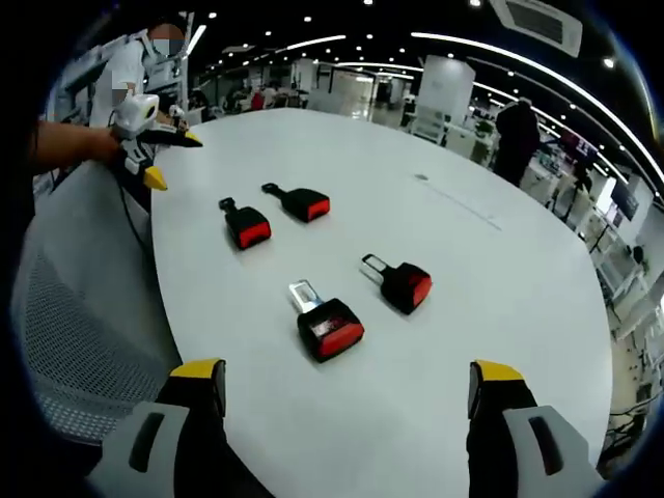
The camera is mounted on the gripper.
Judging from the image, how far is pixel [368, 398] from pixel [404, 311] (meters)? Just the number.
0.105
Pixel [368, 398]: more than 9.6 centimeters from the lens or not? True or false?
true
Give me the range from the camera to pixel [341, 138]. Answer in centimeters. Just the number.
75.4
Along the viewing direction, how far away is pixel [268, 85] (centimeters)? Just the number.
400.7
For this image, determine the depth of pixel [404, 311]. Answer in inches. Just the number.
9.2
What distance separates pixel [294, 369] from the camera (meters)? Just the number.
0.180
